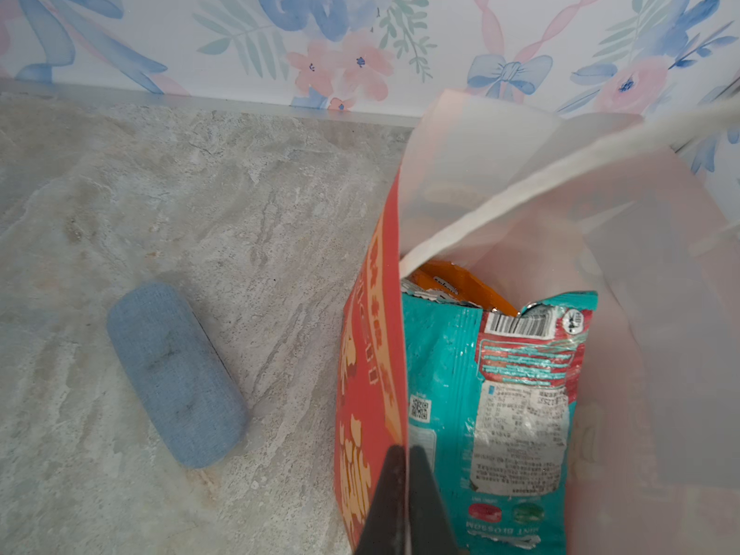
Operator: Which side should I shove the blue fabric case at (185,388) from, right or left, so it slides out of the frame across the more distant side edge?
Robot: left
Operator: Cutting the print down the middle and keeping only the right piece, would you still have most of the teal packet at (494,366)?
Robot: yes
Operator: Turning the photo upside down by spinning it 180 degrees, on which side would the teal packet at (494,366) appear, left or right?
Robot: left
